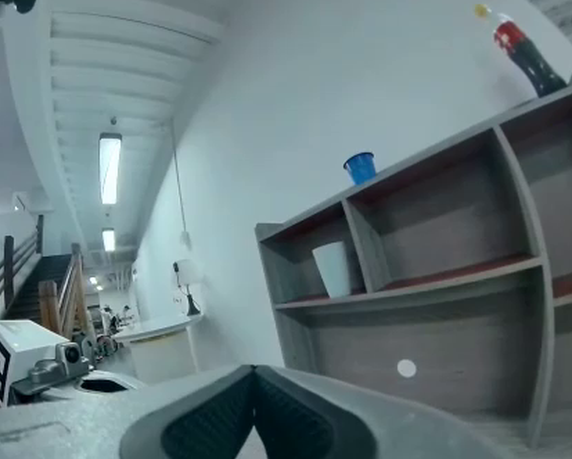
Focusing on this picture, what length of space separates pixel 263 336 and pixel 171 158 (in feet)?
5.866

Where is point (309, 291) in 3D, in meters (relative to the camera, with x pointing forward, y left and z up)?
(0.672, -0.081, -0.204)

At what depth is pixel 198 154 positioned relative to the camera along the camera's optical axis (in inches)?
52.55

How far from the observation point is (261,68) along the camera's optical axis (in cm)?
86.9

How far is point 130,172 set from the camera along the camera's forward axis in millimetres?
2225

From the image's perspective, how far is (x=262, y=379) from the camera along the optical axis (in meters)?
0.088

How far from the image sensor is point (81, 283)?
8.303 ft

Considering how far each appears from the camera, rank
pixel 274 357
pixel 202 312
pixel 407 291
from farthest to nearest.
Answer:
pixel 202 312
pixel 274 357
pixel 407 291

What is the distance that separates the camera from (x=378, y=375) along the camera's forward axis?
48.3cm

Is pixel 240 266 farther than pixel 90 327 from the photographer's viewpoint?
No

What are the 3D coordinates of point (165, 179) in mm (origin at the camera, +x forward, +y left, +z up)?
(1920, 1207, 543)

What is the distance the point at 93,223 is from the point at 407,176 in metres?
4.349

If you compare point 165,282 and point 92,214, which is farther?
point 92,214

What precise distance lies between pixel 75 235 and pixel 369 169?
14.787ft

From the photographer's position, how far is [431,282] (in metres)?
0.335

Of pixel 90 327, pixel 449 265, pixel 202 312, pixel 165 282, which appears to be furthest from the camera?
pixel 90 327

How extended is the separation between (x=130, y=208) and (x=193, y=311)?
9.005ft

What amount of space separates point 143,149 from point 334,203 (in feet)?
8.012

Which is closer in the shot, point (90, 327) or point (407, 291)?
point (407, 291)

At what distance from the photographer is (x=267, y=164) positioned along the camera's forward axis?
2.774 ft

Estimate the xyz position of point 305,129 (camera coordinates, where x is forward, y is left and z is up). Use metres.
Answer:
(0.703, -0.071, 0.342)

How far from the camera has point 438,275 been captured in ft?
1.267

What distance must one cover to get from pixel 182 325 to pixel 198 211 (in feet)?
2.564
